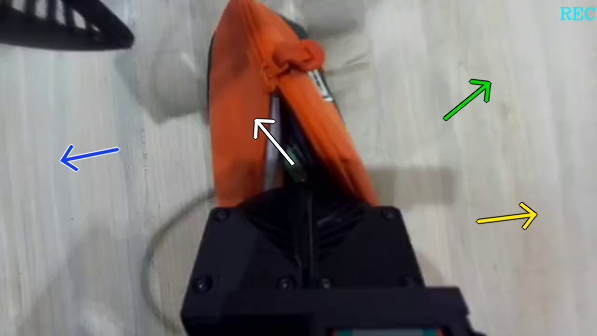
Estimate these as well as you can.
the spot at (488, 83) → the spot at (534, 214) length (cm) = 10.8
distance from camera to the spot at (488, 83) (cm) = 26.9
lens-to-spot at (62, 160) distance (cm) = 27.2
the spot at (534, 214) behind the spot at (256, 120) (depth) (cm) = 6.1
